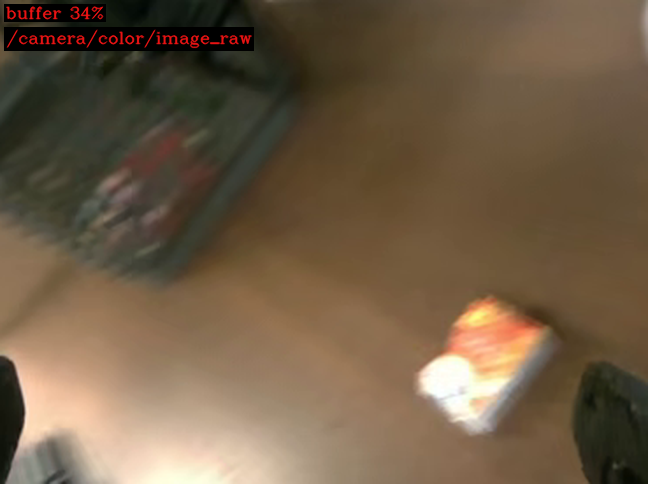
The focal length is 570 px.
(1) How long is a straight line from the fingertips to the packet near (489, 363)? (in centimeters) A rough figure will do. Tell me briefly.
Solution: 31 centimetres away.
